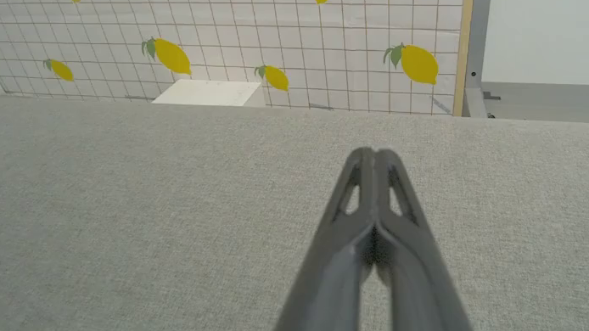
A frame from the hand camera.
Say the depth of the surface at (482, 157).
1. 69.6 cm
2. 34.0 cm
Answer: 2.
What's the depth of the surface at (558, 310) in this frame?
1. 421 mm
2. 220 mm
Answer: 2.
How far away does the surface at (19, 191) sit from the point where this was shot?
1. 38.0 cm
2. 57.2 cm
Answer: 1.
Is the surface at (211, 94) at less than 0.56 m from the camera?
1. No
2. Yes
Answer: 1.
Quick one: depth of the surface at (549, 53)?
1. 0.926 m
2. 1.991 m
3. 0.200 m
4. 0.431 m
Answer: 1.
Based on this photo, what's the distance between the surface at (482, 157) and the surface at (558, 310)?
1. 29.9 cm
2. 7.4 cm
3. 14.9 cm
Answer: 3.
